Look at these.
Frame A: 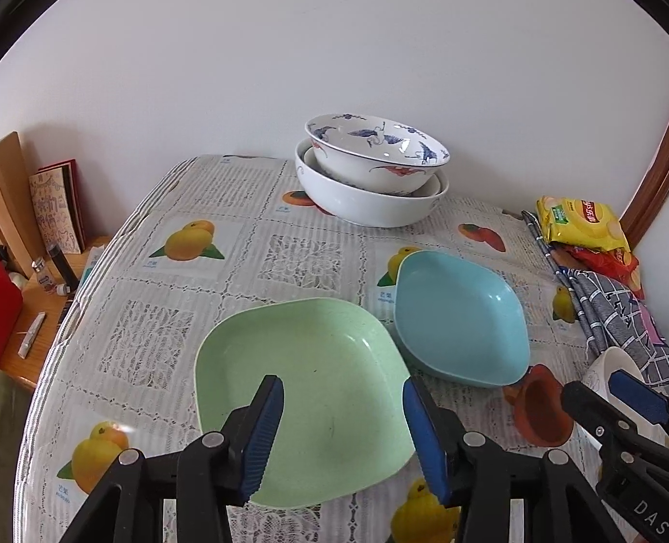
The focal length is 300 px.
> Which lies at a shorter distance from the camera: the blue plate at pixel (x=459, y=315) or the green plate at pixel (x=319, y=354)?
the green plate
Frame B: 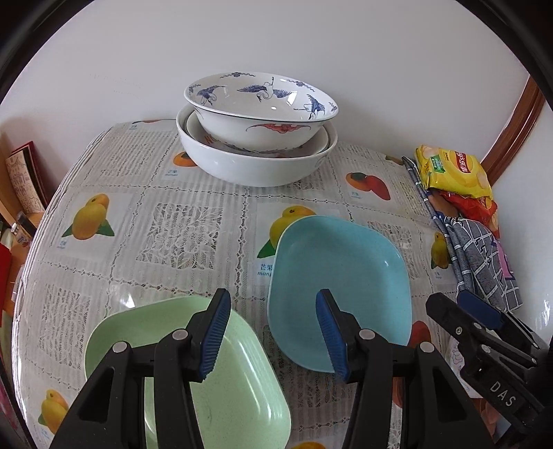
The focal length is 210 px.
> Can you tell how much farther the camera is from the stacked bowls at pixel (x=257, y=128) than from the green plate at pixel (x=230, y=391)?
0.040 meters
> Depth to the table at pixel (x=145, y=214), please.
0.198 meters
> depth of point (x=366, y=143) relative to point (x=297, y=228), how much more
0.174 meters
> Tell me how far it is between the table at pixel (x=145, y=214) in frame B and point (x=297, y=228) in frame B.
0.160 meters
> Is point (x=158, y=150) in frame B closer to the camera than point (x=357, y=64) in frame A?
yes
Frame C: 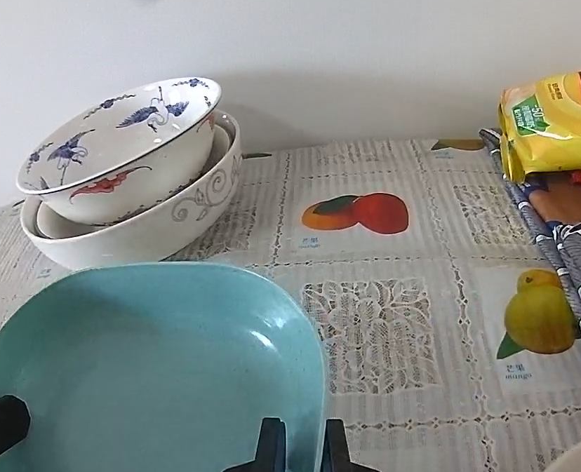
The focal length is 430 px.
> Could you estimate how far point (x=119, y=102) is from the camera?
0.388 meters
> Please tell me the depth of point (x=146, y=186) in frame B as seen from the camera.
0.217 meters
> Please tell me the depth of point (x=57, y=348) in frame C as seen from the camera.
0.161 meters
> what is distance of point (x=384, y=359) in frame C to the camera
0.236 meters
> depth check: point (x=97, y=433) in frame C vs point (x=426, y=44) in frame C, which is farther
point (x=426, y=44) in frame C
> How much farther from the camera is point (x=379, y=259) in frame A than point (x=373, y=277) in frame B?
0.104 meters
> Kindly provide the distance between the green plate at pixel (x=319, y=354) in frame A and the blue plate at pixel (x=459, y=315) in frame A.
0.149 meters
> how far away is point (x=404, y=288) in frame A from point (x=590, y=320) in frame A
0.281 meters
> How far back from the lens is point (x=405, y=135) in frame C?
0.430 meters
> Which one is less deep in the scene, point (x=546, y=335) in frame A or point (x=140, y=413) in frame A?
point (x=140, y=413) in frame A
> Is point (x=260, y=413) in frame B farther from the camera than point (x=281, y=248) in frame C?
no
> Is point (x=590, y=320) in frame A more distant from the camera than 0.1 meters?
yes
